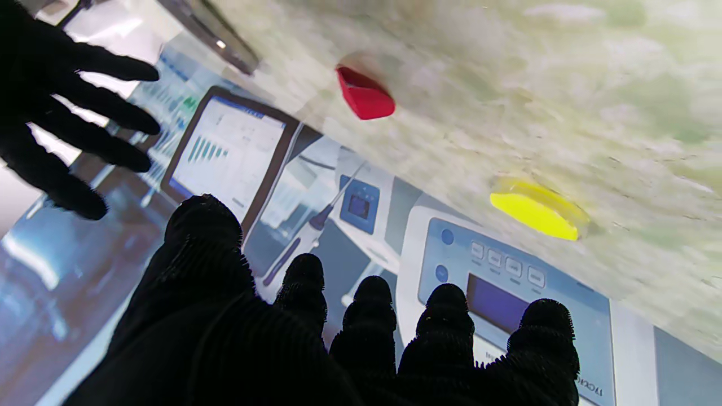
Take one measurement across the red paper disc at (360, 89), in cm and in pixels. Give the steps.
Physical size ~ 6.7 cm
Edges: (341, 64), (382, 117)
Size in pixels = sqrt((382 - 341)**2 + (117 - 64)**2) = 67 px
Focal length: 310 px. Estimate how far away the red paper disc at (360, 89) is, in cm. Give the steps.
Distance = focal length * physical size / size in pixels = 310 * 6.7 / 67 = 31.0 cm
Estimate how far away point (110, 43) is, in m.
1.133
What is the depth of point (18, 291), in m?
0.833
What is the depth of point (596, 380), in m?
0.468
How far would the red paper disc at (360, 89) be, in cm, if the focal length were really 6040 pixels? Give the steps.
Distance = focal length * physical size / size in pixels = 6040 * 6.7 / 67 = 604.0 cm
